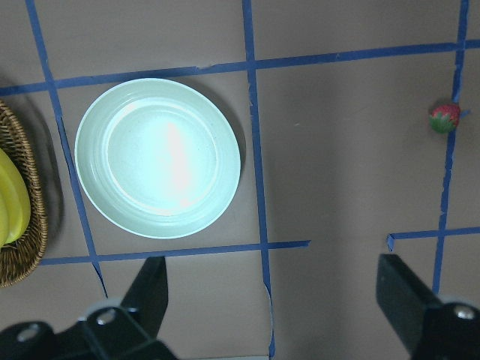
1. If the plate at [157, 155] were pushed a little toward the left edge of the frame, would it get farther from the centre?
yes
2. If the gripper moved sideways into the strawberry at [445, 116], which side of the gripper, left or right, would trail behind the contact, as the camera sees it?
left
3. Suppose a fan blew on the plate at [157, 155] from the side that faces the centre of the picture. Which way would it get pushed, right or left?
left
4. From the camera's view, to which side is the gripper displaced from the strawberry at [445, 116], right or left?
left
